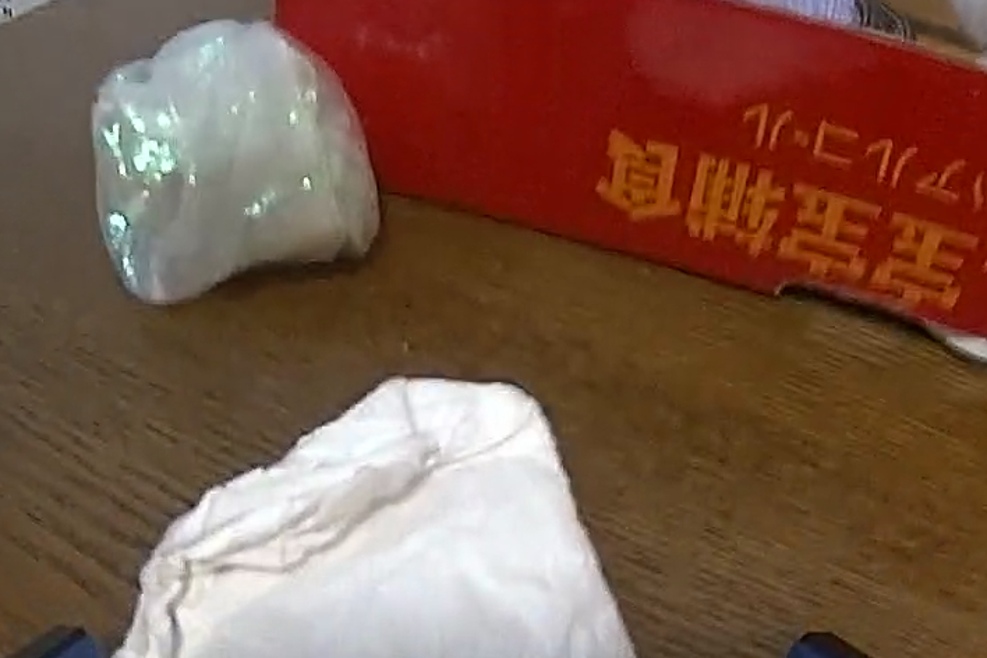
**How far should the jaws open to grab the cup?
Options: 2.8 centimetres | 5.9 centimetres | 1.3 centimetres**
5.9 centimetres

